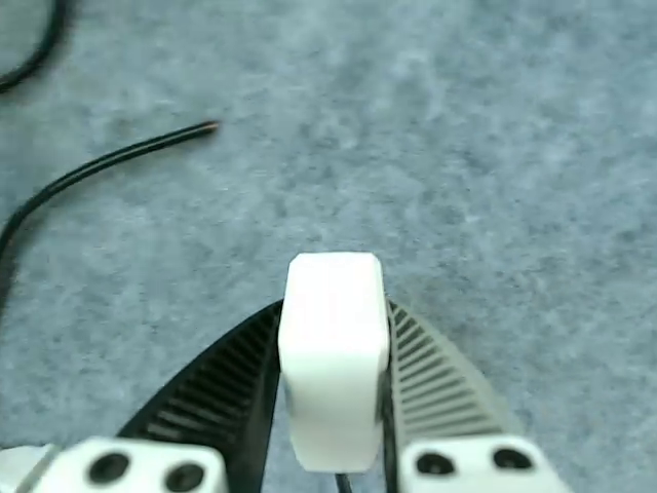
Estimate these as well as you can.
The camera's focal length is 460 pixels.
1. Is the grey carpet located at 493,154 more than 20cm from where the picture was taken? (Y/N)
N
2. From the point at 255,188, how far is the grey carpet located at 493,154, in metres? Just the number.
0.07
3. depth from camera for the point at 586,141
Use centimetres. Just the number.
13
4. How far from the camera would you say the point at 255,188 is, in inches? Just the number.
6
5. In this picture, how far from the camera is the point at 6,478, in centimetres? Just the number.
19
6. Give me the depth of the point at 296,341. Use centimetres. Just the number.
11
